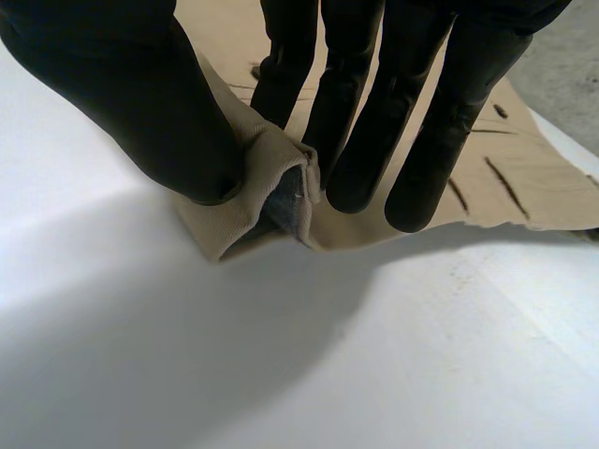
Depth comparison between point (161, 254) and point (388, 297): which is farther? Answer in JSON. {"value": "point (388, 297)"}
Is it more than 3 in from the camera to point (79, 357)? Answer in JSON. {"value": true}
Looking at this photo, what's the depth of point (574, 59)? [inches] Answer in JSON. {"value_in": 21.8}
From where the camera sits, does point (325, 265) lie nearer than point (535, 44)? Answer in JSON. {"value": true}
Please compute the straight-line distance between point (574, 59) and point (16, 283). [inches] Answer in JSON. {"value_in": 28.5}
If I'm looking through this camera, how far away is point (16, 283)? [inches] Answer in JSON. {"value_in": 4.1}
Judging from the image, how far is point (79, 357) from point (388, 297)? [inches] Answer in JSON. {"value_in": 4.2}
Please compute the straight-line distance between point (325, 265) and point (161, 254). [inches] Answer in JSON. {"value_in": 2.4}
